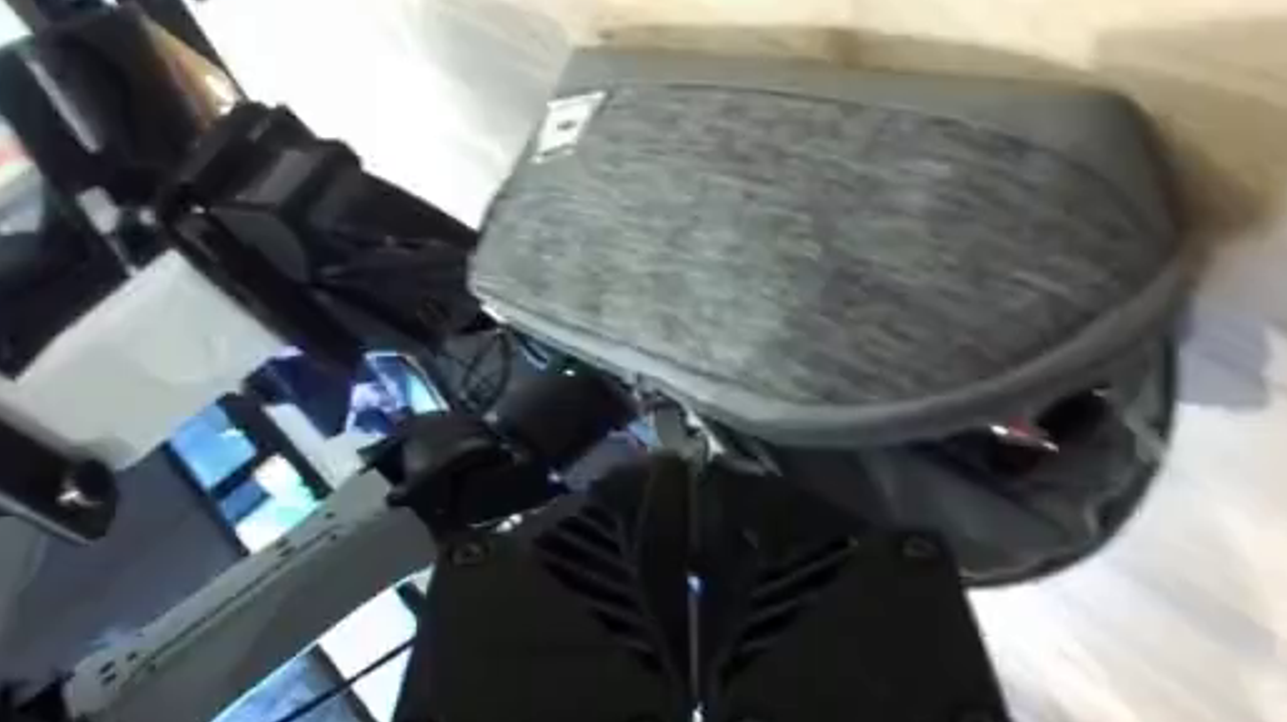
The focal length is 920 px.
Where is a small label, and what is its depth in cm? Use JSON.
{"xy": [568, 114], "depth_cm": 27.8}
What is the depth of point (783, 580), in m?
0.14
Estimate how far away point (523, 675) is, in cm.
12.1
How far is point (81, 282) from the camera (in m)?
0.36
